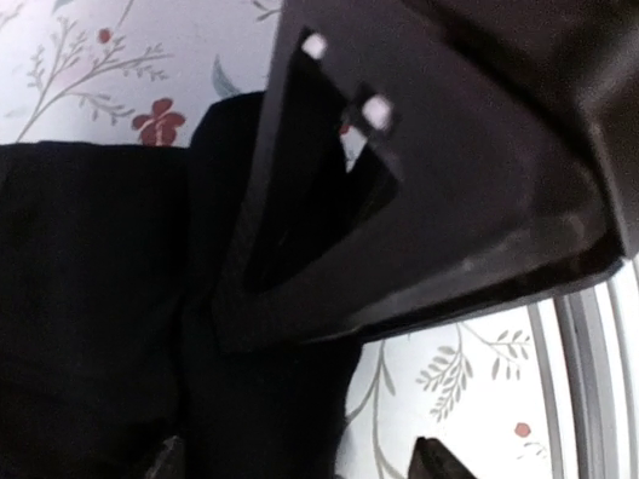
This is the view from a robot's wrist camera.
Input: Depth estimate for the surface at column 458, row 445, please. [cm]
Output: 12.3cm
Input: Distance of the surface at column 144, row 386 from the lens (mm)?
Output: 95mm
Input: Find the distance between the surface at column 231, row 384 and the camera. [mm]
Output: 97mm
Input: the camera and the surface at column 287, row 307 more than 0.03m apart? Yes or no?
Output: yes
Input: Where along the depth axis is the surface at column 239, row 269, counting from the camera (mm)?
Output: 90mm
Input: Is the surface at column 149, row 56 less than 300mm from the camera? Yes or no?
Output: yes
